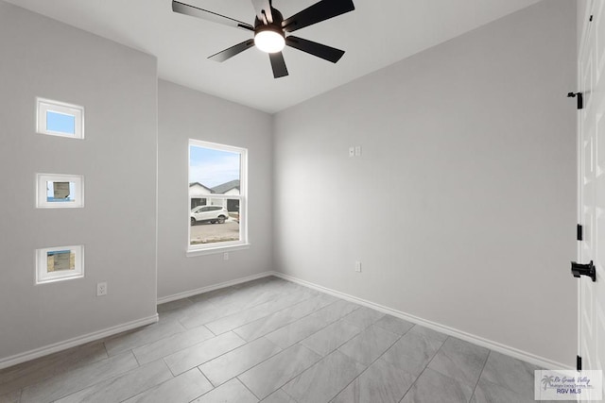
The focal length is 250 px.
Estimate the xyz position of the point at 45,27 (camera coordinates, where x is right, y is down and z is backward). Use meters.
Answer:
(-2.24, -1.52, -2.19)

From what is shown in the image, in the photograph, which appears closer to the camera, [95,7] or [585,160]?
[585,160]

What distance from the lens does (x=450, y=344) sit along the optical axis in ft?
7.43

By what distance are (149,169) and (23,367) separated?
191 cm

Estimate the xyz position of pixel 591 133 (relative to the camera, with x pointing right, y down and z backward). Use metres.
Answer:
(1.36, -0.32, -1.18)

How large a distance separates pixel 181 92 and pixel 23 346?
122 inches

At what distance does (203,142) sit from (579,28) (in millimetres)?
3891

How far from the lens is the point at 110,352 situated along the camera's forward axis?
2.17 m

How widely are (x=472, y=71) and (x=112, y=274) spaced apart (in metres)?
3.98

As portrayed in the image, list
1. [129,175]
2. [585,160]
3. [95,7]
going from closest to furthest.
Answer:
[585,160] < [95,7] < [129,175]

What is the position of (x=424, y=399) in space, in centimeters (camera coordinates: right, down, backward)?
(81, 131, -165)

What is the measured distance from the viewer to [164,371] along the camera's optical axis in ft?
6.31

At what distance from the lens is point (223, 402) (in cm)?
163

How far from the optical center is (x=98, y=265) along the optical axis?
2.44m

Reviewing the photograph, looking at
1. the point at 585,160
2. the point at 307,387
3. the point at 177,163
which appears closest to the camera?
the point at 585,160

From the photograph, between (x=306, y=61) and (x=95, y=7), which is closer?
(x=95, y=7)

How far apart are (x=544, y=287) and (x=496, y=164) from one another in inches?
41.0

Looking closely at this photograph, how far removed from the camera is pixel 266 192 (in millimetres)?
4457

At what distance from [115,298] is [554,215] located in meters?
3.98

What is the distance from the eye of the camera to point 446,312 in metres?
2.47

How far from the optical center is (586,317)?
1.37 meters

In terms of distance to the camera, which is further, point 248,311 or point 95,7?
point 248,311

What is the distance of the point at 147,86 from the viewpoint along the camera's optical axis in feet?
9.00
